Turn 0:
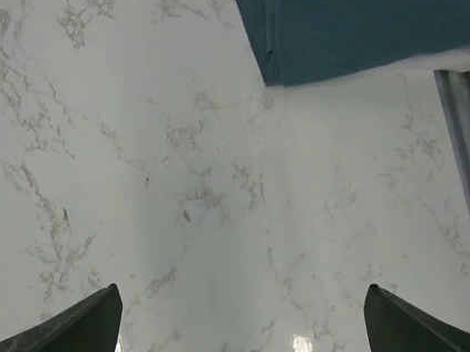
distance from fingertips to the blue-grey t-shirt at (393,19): 35.5 cm
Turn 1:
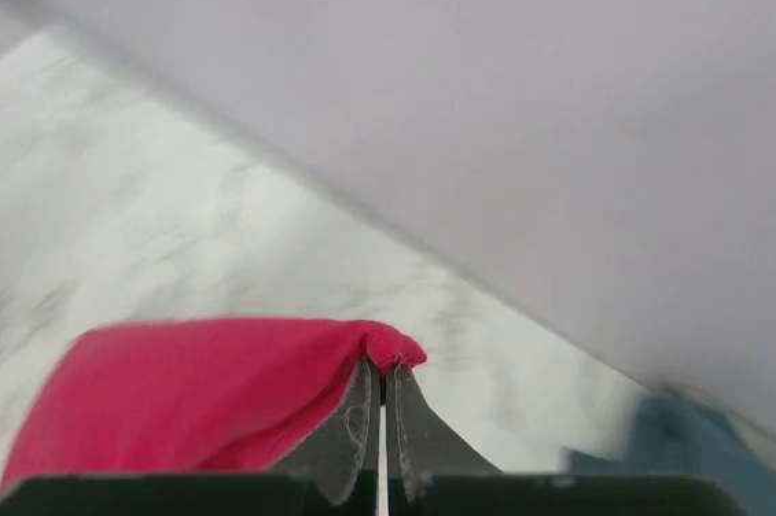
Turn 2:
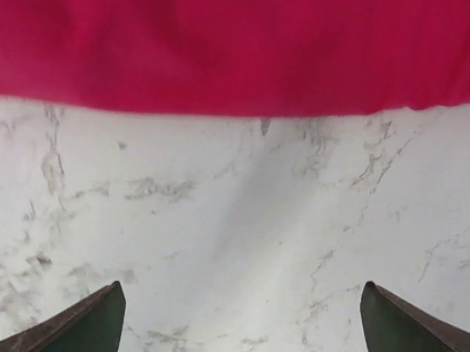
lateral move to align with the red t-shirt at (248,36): right: 0.4 cm
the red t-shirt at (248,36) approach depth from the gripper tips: 13.5 cm
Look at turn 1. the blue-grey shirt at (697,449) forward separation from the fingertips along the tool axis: 12.5 cm
